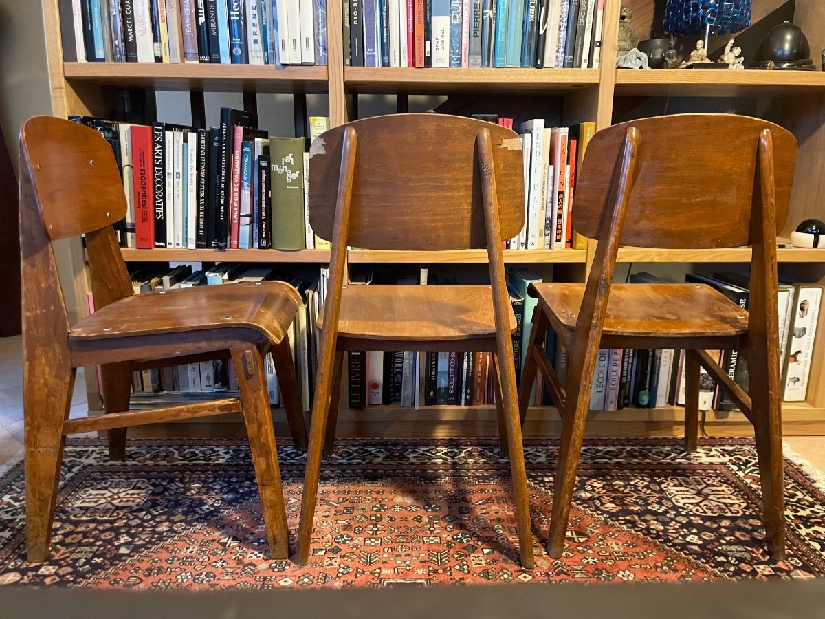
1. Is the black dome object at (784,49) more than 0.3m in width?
No
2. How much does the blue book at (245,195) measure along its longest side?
I make the blue book at (245,195) about 0.26m.
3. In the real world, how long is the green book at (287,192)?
Roughly 0.27m.
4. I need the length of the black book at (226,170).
It comes to about 0.33m.
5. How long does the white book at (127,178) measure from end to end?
It measures roughly 0.30m.
